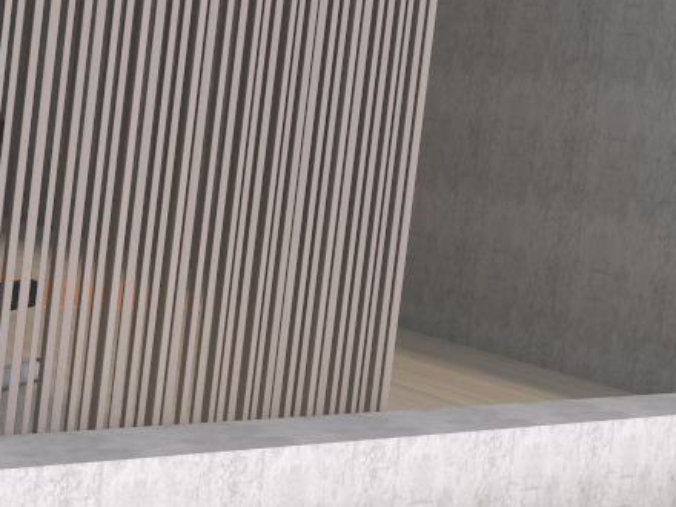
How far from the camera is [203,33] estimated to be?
2460 millimetres

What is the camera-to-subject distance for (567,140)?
5279 mm

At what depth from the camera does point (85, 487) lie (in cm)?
220

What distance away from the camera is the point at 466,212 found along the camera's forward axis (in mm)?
5671

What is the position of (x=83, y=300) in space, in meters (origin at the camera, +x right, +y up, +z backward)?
(-0.45, -0.08, -2.39)

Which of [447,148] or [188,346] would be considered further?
[447,148]

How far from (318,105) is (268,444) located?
0.68 meters

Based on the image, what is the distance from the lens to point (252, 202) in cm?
260

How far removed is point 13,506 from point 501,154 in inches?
145

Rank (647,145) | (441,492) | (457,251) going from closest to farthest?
(441,492)
(647,145)
(457,251)

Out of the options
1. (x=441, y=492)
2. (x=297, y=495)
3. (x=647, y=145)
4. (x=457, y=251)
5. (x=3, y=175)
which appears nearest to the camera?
(x=3, y=175)

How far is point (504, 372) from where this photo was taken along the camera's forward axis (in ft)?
16.8

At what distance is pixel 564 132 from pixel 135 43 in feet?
10.3

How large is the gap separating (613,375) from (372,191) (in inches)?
99.0

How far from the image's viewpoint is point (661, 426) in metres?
3.22

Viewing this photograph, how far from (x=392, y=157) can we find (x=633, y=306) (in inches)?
96.4

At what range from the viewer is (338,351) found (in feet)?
9.19

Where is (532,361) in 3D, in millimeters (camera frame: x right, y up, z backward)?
(762, -424, -5387)

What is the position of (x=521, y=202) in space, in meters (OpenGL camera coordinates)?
(0.73, 0.21, -5.45)

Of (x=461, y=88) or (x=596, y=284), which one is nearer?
(x=596, y=284)

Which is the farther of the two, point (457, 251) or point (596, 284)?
point (457, 251)

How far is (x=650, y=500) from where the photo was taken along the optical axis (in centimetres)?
323

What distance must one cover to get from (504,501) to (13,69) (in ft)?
4.51
